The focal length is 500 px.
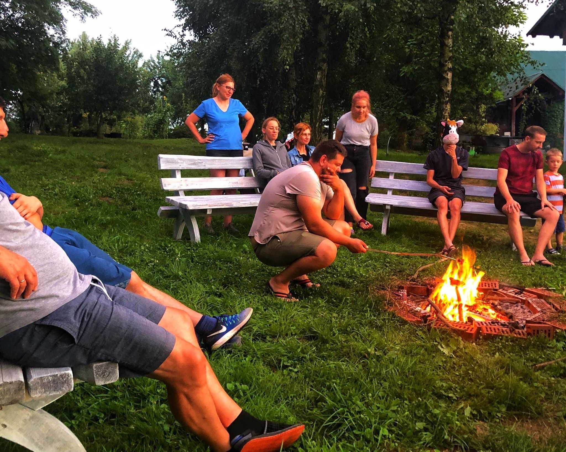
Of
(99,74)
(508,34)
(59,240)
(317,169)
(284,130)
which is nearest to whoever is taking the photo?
(59,240)

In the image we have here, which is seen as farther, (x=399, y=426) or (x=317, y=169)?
(x=317, y=169)

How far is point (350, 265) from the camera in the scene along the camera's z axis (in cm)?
536

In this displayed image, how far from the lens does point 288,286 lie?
4.40 meters

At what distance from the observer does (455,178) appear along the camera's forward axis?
260 inches

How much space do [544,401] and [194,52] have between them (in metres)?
16.4

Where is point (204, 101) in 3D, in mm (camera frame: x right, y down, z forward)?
(-1049, -1672, 6703)

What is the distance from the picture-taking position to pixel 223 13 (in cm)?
1553

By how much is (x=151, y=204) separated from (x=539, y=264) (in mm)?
5599

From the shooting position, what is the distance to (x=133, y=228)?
6.45 meters

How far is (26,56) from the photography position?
16.5 metres

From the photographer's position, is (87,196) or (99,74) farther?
(99,74)

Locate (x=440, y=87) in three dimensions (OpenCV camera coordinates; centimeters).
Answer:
(334, -294, 1057)

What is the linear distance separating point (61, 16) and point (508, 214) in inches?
660

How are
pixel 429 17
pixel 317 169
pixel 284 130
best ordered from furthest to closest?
1. pixel 284 130
2. pixel 429 17
3. pixel 317 169

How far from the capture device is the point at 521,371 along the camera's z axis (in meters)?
3.13

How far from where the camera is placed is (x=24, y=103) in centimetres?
2708

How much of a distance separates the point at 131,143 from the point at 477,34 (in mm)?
13579

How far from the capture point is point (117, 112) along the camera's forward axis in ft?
84.7

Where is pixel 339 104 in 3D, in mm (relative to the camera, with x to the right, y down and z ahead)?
(2286, -4912, 20094)

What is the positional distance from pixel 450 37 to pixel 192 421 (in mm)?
10734

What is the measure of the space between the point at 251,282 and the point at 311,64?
40.2 feet

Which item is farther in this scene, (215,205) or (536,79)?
(536,79)
